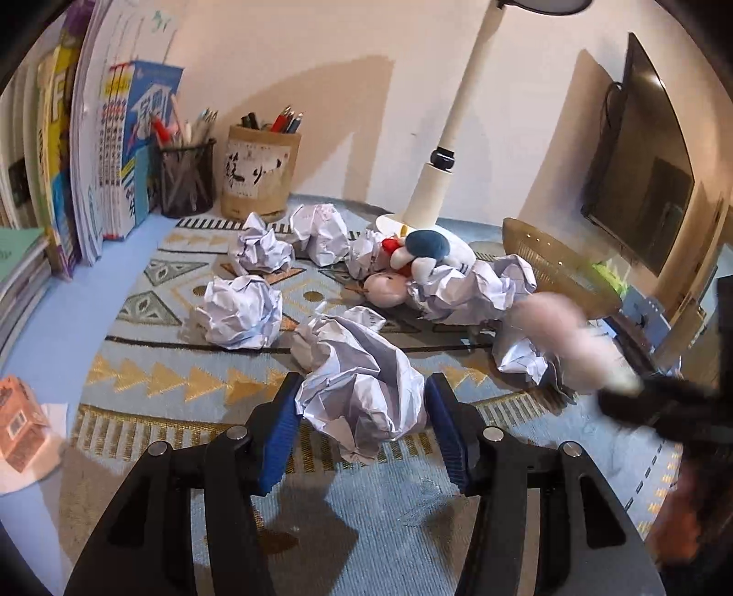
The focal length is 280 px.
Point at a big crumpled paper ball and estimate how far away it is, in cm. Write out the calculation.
Position in the image: (353, 362)
Edges: (312, 426), (391, 344)
Size in pixels = sqrt((391 - 312)^2 + (426 - 344)^2) = 114 px
Actual size: about 4.6 cm
Depth = focal length * actual size / size in pixels = 280 * 4.6 / 114 = 11.3 cm
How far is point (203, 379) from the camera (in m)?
0.15
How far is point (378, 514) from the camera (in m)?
0.12
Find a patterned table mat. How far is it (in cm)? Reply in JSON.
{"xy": [193, 381], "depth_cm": 14.7}
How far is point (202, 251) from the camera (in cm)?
25.4
